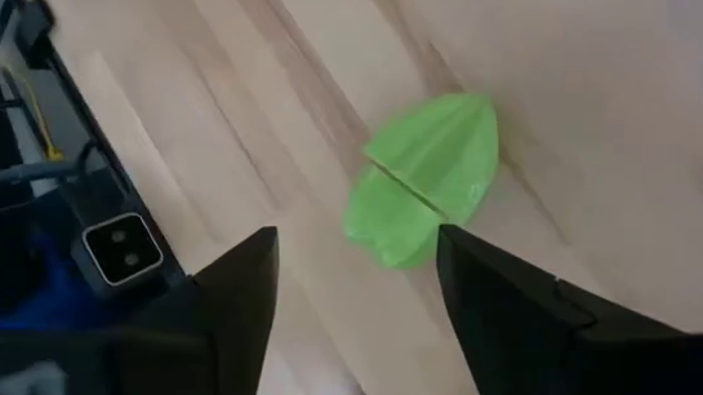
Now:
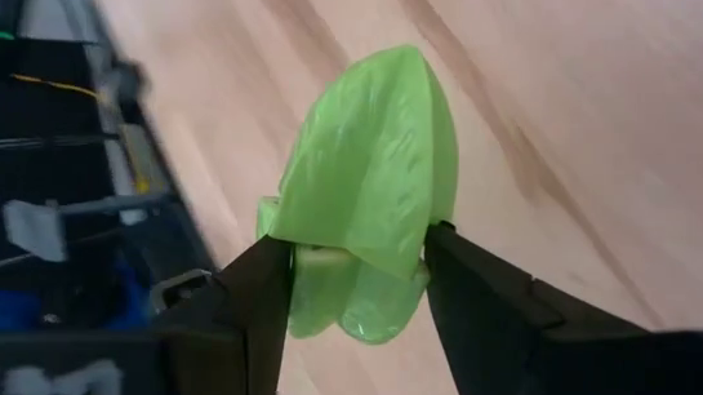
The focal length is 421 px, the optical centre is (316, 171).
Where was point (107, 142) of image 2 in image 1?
[9, 109]
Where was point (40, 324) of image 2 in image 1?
out of view
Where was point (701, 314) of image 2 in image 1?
[572, 196]
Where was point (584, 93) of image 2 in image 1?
[486, 10]
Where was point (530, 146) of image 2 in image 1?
[442, 62]
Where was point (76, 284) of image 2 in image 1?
out of view
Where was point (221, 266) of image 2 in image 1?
[151, 210]
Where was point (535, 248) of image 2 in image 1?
hidden
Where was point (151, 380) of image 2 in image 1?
on the gripper
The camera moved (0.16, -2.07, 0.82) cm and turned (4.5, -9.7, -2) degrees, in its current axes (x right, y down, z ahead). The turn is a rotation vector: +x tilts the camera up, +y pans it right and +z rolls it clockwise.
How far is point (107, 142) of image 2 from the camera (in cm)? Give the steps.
Same point in image 1: (9, 109)
Lens distortion: small
Without the rotation = (9, 109) rotated by (-4.5, 9.7, 2) degrees = (111, 139)
Shift in x = 111 − 107 = 4 px, too small to triangulate
Depth ≈ 211.9 cm
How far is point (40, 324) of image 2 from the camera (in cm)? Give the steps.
Same point in image 1: out of view, so can't triangulate
Depth ≈ 72.7 cm
